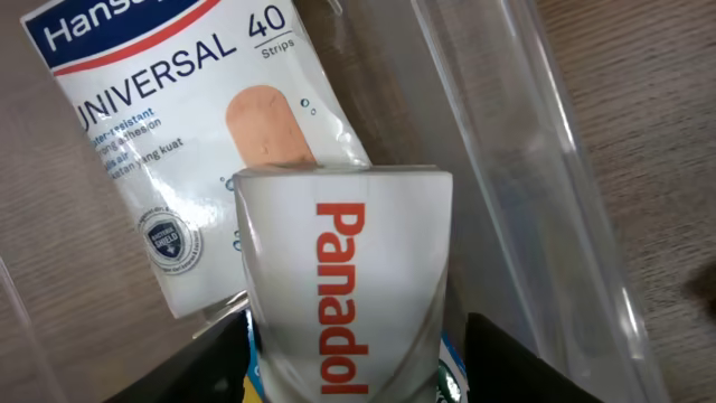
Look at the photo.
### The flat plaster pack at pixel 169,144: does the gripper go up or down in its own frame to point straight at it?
up

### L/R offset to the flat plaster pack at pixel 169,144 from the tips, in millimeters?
left: 53

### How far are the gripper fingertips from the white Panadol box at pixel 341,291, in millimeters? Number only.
21

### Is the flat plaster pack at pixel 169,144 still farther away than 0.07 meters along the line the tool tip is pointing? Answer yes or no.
no

